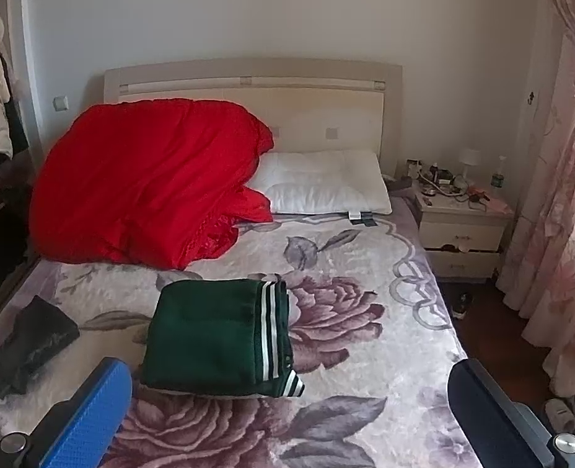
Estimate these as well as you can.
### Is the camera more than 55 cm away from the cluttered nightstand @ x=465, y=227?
Yes.

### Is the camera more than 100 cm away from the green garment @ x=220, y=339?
No.

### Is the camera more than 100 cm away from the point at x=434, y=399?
No.

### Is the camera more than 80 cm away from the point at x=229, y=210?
Yes.

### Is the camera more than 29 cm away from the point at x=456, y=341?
Yes.

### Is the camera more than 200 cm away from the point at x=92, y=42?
No.

